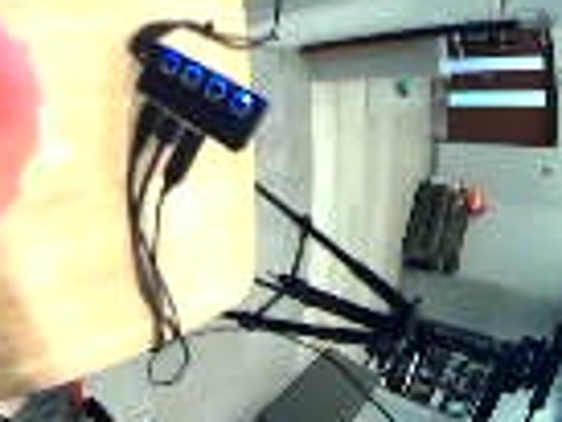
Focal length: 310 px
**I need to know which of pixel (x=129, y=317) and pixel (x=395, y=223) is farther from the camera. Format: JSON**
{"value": "pixel (x=395, y=223)"}

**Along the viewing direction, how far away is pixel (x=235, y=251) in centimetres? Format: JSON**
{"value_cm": 33.3}

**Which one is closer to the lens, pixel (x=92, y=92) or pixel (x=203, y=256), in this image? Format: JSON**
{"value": "pixel (x=92, y=92)"}

